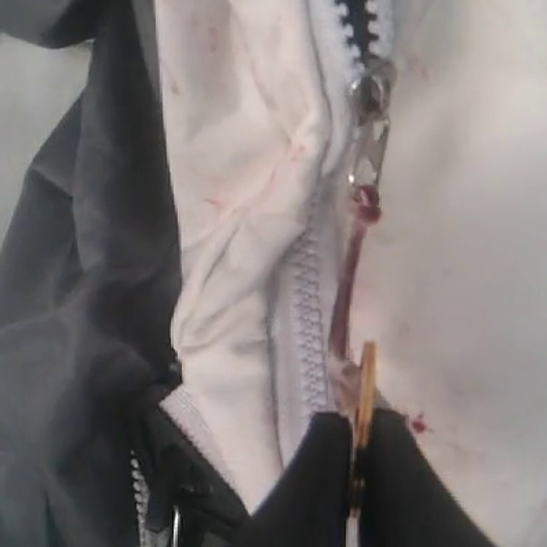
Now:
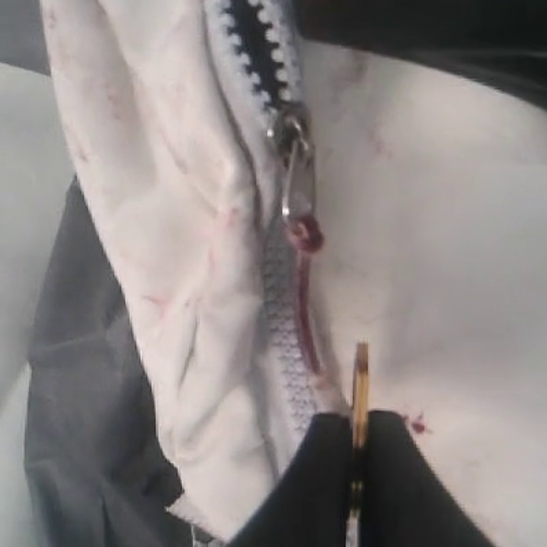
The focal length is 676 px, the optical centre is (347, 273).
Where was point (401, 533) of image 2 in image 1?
on the gripper
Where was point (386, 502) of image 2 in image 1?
on the gripper
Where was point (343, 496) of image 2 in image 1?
on the gripper
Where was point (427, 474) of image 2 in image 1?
on the gripper
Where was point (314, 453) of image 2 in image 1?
on the gripper
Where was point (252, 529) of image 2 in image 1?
on the gripper
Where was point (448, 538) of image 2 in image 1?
on the gripper
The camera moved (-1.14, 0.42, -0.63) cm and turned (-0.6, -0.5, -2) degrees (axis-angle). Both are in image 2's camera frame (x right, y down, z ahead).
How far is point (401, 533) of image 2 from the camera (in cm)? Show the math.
Match in image 1: it moves with the camera, so can't triangulate
Estimated depth ≈ 7.9 cm
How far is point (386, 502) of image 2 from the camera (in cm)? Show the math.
Match in image 1: it moves with the camera, so can't triangulate
Estimated depth ≈ 8.7 cm
